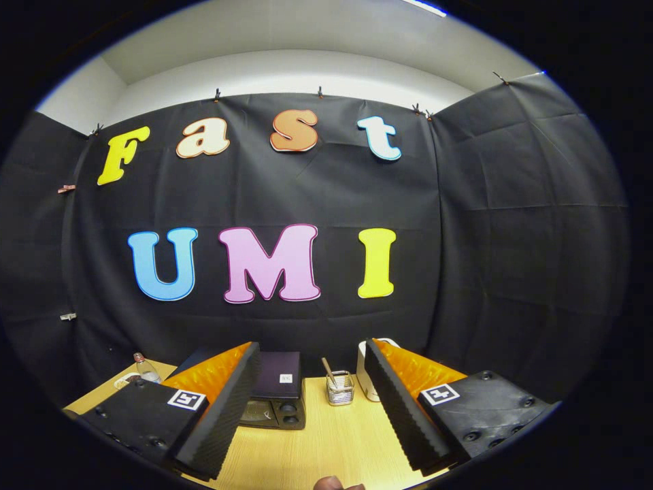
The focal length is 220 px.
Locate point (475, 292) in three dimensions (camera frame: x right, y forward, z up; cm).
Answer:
(63.2, 76.4, -22.0)

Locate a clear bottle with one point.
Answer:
(145, 367)

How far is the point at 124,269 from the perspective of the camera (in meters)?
0.636

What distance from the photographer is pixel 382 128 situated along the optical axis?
91.6 centimetres

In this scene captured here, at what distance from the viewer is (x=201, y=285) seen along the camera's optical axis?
71.6cm

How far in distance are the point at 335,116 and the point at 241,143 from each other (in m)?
0.449

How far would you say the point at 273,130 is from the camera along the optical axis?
80.2 centimetres

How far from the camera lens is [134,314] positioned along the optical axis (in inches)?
24.94

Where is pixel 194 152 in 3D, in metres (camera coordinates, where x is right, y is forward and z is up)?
(-0.533, 0.723, 0.448)

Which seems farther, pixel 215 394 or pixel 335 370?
pixel 335 370

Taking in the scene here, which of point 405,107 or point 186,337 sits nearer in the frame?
point 186,337

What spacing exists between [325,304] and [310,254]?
22.0 centimetres

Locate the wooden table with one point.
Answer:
(341, 443)

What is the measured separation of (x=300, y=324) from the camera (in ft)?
2.559

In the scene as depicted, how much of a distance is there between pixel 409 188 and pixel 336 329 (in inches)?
29.47

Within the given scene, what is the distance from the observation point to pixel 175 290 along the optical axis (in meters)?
0.691

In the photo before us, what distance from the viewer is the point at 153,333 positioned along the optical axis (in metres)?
0.651

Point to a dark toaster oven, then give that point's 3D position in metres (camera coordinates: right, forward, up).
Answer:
(277, 390), at (-0.096, 0.360, -0.348)

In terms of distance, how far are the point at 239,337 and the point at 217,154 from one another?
83.0cm

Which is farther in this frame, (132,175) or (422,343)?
(422,343)

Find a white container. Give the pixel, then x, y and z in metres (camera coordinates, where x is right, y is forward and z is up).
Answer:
[362, 381], at (0.122, 0.566, -0.484)
